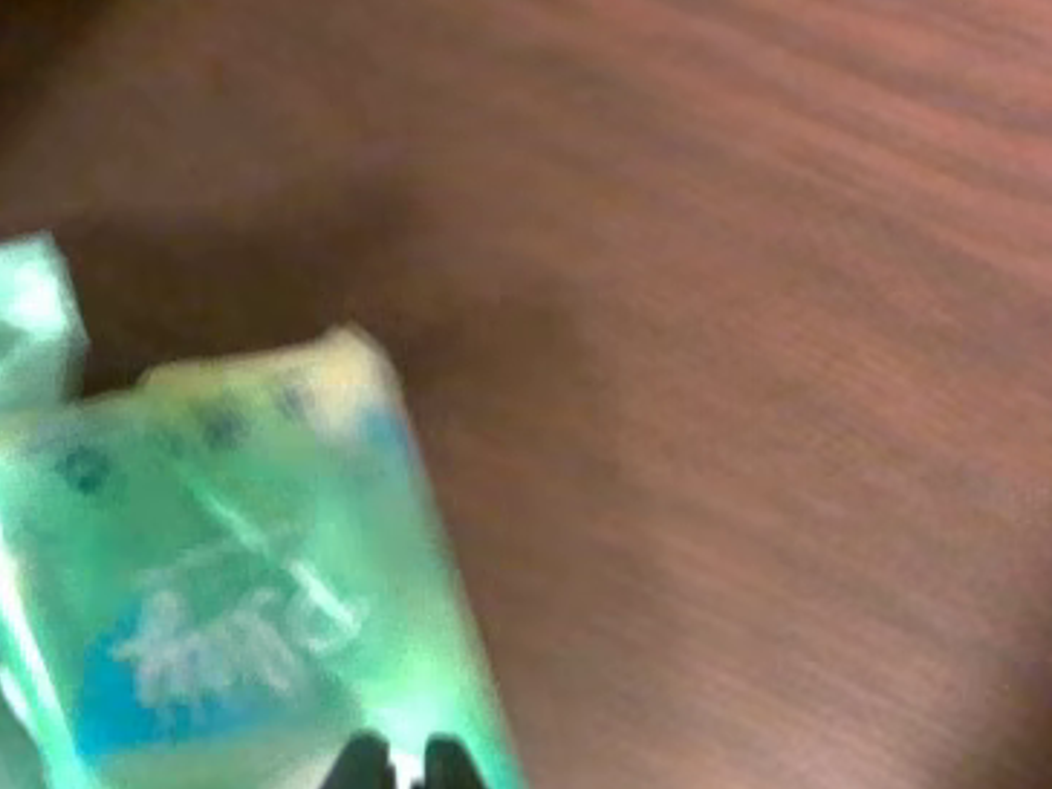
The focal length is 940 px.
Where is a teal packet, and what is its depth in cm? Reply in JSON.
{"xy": [229, 619], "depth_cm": 9.1}
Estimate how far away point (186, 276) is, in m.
0.133
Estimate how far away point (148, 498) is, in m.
0.091
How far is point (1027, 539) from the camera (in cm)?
12.1
